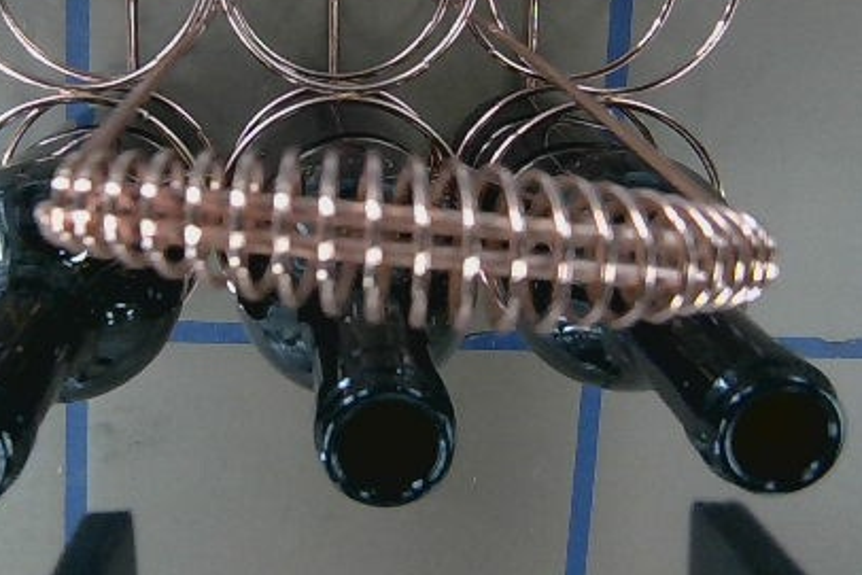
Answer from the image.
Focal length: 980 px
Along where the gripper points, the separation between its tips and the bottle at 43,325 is 5.6 cm.
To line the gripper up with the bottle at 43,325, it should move 7.5 cm to the left and 2.0 cm up.
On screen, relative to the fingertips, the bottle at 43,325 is higher.
